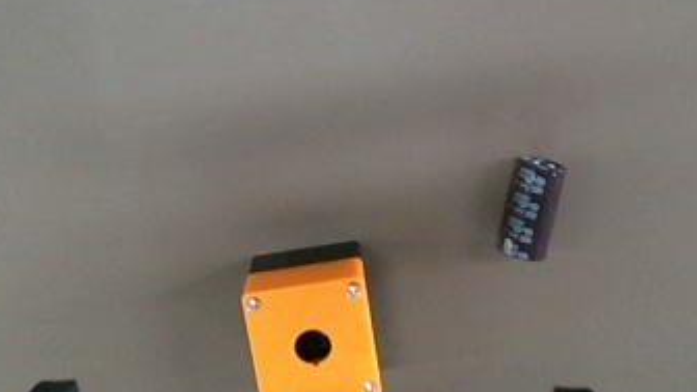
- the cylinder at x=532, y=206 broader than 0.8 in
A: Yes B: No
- A
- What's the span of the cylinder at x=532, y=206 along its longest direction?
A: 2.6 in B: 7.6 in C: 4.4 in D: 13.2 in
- A
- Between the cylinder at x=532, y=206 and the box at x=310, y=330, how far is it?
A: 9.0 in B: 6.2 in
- B
